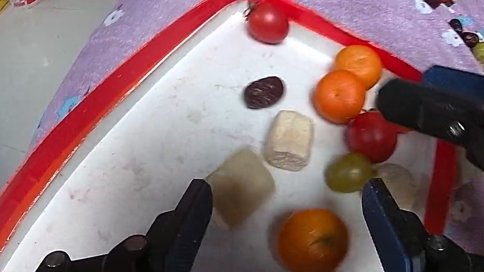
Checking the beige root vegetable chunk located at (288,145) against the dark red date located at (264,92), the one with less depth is the beige root vegetable chunk.
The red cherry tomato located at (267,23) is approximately 3.3 cm in width.
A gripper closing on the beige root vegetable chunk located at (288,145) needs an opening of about 2.3 cm.
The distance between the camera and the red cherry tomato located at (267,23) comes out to 21.2 cm.
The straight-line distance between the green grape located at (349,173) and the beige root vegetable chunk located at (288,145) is 3.8 cm.
